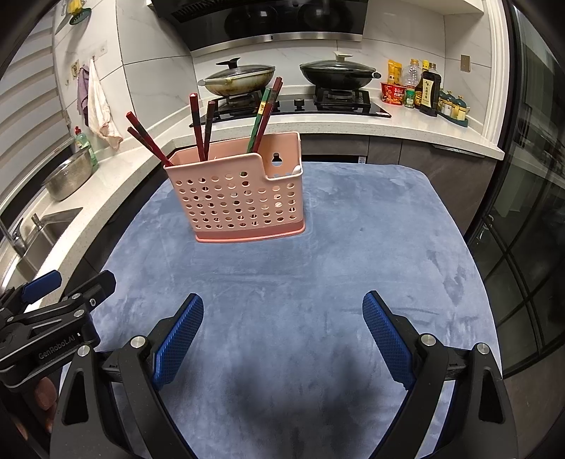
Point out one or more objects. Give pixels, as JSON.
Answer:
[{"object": "glass door", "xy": [529, 212]}]

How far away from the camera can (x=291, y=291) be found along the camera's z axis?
27.7cm

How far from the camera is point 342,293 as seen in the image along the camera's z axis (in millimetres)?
267

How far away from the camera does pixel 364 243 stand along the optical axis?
12.62 inches

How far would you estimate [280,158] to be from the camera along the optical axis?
31.1cm

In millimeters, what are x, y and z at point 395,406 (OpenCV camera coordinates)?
(119, 181, 159)

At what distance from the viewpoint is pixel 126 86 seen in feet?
1.60

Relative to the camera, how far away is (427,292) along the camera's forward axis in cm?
24.8

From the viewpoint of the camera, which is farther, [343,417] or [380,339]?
[343,417]

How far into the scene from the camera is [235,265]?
315mm

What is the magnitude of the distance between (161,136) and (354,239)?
82.6cm

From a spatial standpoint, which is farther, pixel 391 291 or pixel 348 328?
pixel 391 291

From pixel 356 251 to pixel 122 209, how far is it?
565 mm

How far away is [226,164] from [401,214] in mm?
309

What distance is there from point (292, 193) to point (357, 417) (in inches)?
11.42

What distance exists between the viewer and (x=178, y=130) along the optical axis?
724 millimetres

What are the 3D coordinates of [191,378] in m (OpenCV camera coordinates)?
(-0.109, 0.166, 0.202)

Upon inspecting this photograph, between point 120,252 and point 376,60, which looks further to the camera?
point 376,60
